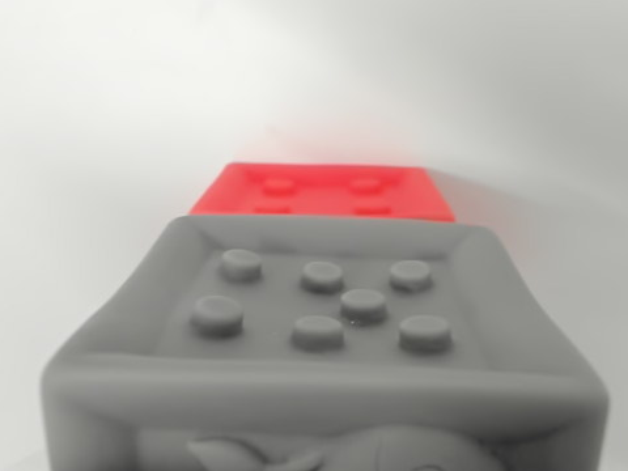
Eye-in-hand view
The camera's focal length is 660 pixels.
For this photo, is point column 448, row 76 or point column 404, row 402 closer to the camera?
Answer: Point column 404, row 402.
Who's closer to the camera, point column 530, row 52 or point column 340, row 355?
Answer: Point column 340, row 355.
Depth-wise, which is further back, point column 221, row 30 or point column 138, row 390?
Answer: Point column 221, row 30.
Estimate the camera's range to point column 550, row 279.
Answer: ~187 millimeters.
